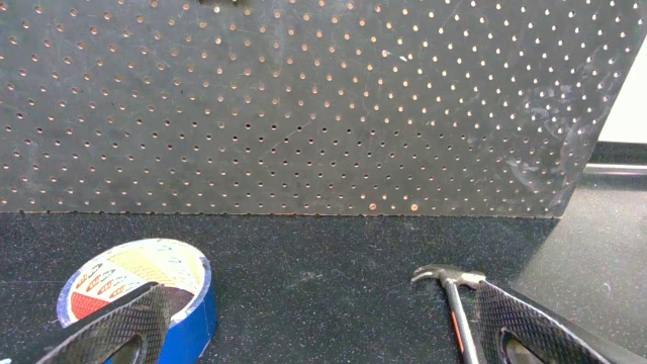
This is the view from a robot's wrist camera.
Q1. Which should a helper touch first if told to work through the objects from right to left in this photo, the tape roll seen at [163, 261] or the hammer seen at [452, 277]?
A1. The hammer

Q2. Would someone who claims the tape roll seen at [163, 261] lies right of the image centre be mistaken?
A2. Yes

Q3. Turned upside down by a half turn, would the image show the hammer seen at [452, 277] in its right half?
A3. No

